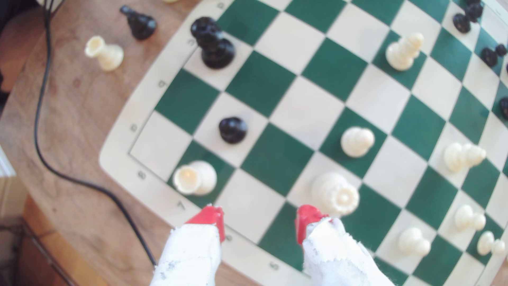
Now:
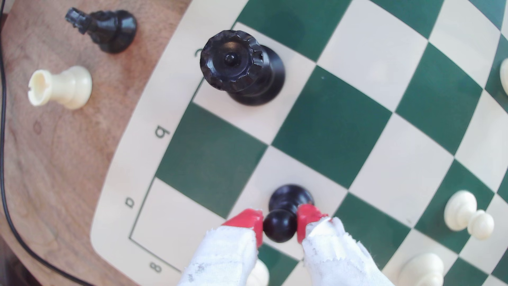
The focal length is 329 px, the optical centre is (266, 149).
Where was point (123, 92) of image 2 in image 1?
[143, 61]
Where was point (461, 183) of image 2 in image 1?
[352, 122]
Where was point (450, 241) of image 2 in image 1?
[351, 165]
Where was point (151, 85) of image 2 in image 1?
[160, 58]
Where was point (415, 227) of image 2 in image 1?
[319, 150]
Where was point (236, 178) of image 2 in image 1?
[202, 110]
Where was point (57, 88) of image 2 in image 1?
[104, 49]
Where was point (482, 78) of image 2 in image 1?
[369, 56]
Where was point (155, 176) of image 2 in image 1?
[154, 110]
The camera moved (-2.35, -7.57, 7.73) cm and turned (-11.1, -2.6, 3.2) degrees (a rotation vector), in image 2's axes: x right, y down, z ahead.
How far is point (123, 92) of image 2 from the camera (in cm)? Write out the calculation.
In image 1: (143, 61)
Lens distortion: too large to triangulate
Depth: about 12.8 cm
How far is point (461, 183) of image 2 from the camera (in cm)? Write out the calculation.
In image 1: (352, 122)
Lens distortion: too large to triangulate
Depth: about 12.2 cm
